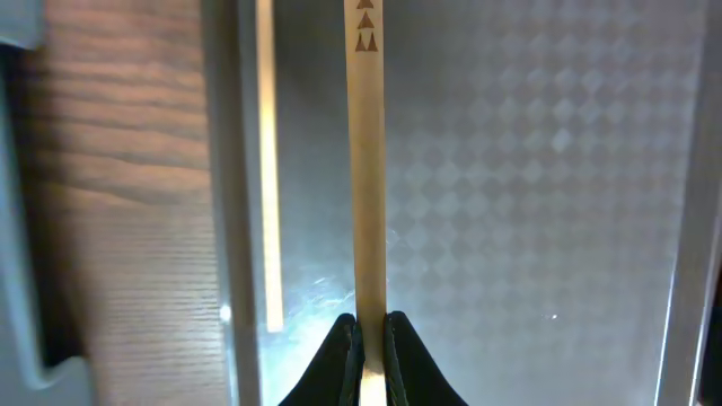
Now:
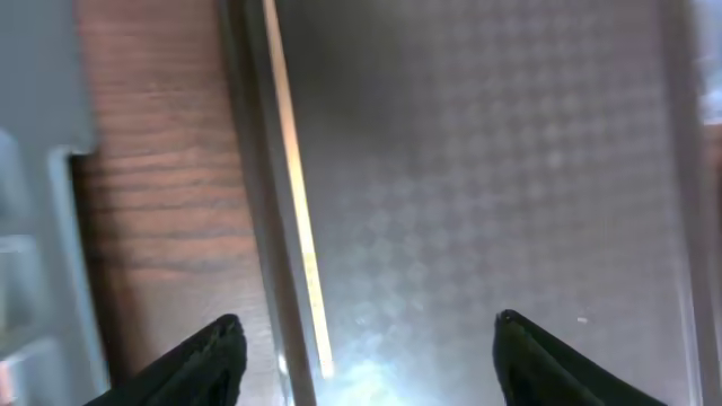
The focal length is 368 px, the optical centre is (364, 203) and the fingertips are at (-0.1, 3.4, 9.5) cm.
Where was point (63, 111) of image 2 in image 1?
out of view
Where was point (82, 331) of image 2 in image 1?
[1, 250]
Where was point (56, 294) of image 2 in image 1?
out of view
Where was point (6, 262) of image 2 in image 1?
out of view
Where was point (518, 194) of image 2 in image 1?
[512, 174]
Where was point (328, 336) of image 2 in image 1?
[281, 292]
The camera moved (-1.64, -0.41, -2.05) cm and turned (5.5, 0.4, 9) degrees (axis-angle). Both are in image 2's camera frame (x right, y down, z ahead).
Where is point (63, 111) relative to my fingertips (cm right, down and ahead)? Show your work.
Same point in image 1: out of view, so can't triangulate
Depth by eye ≈ 17.6 cm
Right of the camera ≈ -14.6 cm
Down from the camera ≈ -4.5 cm
Offset = (right, down, depth) − fingertips = (-14.6, -4.5, 17.6) − (-0.1, 3.4, 9.5) = (-14.5, -7.9, 8.1) cm
Between the fingers? no
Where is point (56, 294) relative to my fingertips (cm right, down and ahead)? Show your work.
Same point in image 1: out of view, so can't triangulate
Depth by eye ≈ 14.7 cm
Right of the camera ≈ -12.5 cm
Down from the camera ≈ 3.7 cm
Offset = (right, down, depth) − fingertips = (-12.5, 3.7, 14.7) − (-0.1, 3.4, 9.5) = (-12.4, 0.3, 5.2) cm
Between the fingers? no
